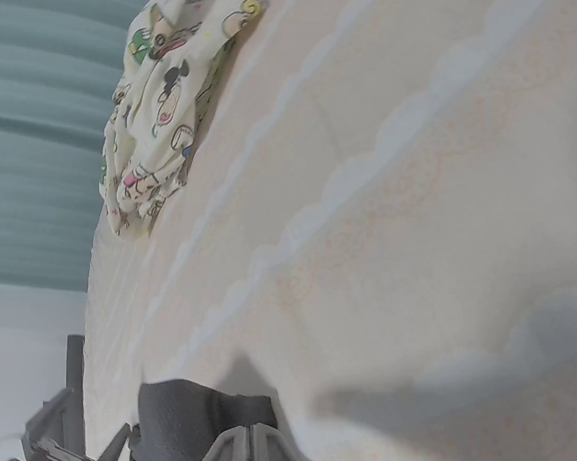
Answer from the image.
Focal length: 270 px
How far back from the lens is the spot at pixel x=157, y=325?
a. 47.2 cm b. 23.9 cm
Answer: b. 23.9 cm
Which of the spot at pixel x=356, y=56 or the spot at pixel x=397, y=356 is the shorter distance from the camera?
a. the spot at pixel x=397, y=356 b. the spot at pixel x=356, y=56
Answer: a. the spot at pixel x=397, y=356
Not the pixel distance, the real one: how far is the spot at pixel x=397, y=356 from the spot at pixel x=466, y=452?
a. 1.3 cm b. 3.4 cm c. 0.8 cm d. 2.1 cm
Answer: b. 3.4 cm
Camera-to-spot at pixel x=95, y=286 range?
a. 150.9 cm b. 53.2 cm c. 89.6 cm
Answer: c. 89.6 cm
Which is further off, the spot at pixel x=52, y=104 or the spot at pixel x=156, y=48?
a. the spot at pixel x=52, y=104 b. the spot at pixel x=156, y=48
Answer: a. the spot at pixel x=52, y=104
From this vantage point, how far off is the spot at pixel x=466, y=452?
a. 5.2 cm b. 2.8 cm c. 9.6 cm d. 18.0 cm
Answer: a. 5.2 cm
What distance separates the spot at pixel x=356, y=56 from the spot at pixel x=95, y=286?
a. 395.2 cm b. 212.5 cm c. 114.2 cm
Answer: c. 114.2 cm
